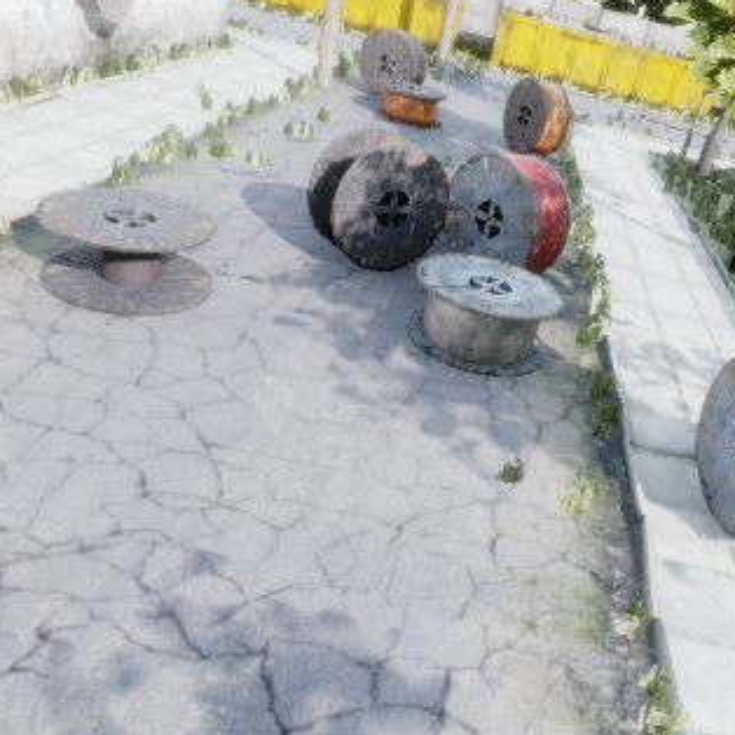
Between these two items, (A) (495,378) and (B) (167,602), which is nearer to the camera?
(B) (167,602)

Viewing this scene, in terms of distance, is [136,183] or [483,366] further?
[136,183]

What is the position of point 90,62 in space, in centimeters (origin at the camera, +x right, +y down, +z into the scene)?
(-661, -748, 2017)

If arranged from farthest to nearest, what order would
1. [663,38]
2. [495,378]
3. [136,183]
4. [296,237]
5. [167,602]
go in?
[663,38], [136,183], [296,237], [495,378], [167,602]

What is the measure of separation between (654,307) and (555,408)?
499 centimetres

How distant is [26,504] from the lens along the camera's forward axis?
6.74m

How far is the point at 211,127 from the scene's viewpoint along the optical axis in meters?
17.6

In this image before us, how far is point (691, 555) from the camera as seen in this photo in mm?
7255

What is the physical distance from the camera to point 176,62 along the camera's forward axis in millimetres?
23238

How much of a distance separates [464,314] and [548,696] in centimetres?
541

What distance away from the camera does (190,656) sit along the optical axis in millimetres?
5574

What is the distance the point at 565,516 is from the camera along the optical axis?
7539 mm

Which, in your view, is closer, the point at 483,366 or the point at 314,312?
the point at 483,366

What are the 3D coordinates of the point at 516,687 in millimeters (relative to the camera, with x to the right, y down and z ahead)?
(1179, 2499, 5619)

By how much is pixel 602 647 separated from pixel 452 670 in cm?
139

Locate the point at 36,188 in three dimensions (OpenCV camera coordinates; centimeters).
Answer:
(-511, -280, 1302)

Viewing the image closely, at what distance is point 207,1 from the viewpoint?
1025 inches

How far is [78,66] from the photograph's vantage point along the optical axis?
64.7 feet

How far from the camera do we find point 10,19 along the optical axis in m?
17.0

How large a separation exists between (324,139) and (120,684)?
16.0 m

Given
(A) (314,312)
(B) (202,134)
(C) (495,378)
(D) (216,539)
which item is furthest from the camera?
(B) (202,134)

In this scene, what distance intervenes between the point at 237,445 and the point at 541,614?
3466mm

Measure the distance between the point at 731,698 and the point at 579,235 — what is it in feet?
37.3
